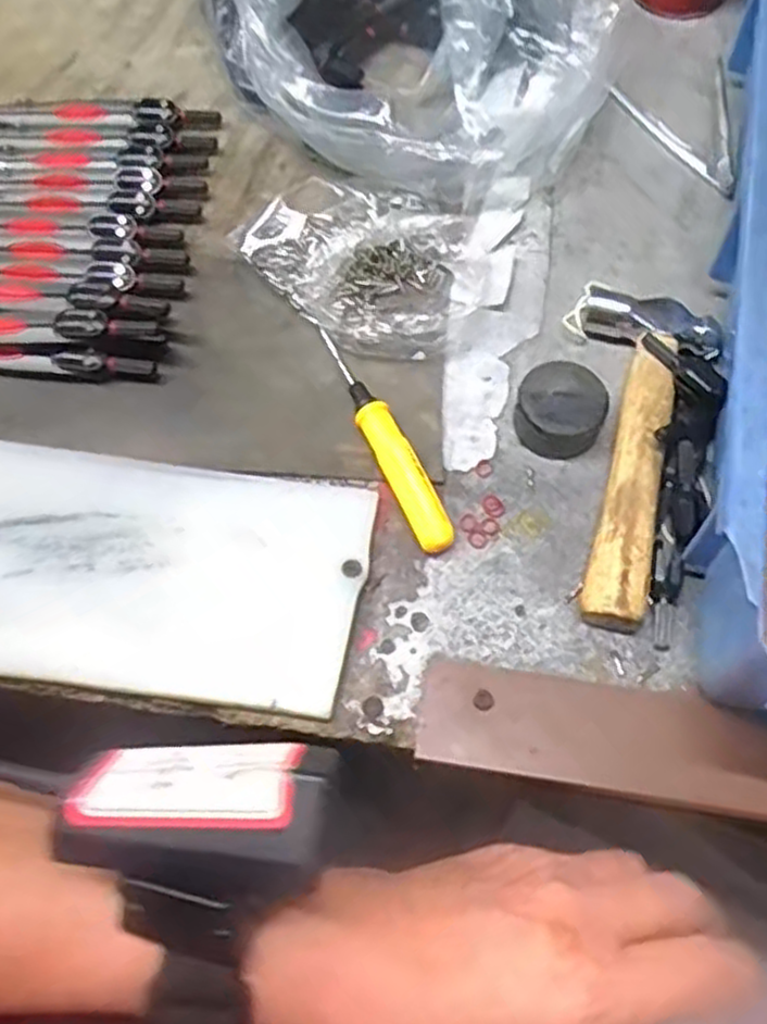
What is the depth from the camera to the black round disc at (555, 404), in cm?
36.0
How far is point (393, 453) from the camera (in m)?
0.34
